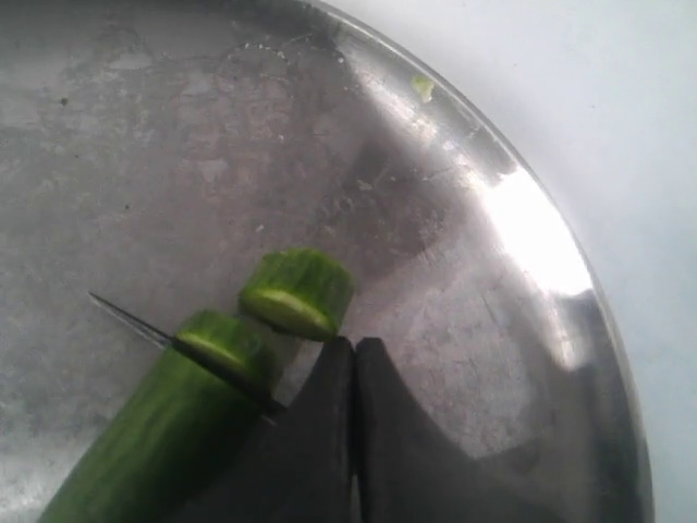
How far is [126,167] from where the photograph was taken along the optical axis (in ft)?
0.46

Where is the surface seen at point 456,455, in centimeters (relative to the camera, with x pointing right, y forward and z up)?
(1.5, 7.4, -3.0)

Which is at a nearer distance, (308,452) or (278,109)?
(308,452)

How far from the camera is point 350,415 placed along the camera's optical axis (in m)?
0.09

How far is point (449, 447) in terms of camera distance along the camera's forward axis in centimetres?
7.6

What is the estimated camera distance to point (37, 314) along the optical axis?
12.2 cm

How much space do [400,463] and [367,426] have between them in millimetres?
12

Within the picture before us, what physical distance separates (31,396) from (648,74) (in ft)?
0.76

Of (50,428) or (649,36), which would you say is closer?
(50,428)

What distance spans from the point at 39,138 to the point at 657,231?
7.46 inches

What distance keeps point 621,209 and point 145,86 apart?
0.508 feet

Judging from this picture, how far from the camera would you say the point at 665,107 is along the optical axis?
20.7cm

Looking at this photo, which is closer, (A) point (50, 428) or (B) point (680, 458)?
(A) point (50, 428)

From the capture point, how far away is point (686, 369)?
0.546 ft

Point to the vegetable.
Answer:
(164, 426)

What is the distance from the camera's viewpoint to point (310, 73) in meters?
0.17

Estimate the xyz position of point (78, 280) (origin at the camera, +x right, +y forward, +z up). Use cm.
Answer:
(-6.3, 12.7, -1.0)

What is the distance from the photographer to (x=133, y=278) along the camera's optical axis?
0.13 m
